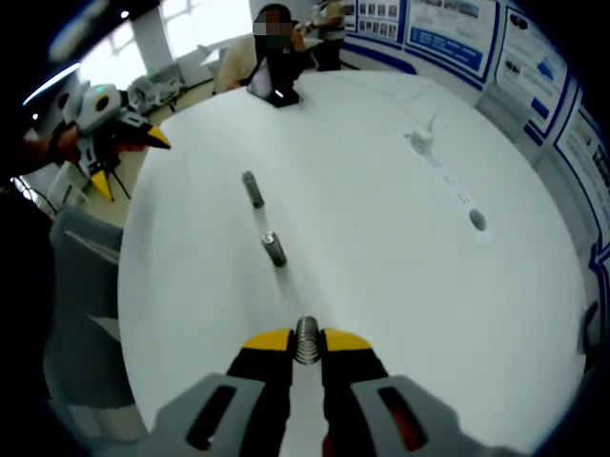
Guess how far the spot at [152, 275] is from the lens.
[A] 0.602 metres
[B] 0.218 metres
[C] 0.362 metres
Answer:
B
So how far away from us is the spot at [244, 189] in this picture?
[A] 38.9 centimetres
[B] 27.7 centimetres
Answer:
B
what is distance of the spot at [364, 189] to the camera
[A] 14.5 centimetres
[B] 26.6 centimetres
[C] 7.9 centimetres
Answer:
B
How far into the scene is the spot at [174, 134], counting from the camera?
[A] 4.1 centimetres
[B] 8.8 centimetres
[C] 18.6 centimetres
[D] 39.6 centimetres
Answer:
D
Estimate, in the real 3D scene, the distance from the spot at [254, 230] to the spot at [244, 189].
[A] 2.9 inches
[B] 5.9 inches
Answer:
A
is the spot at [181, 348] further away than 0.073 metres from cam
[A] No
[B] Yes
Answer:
B
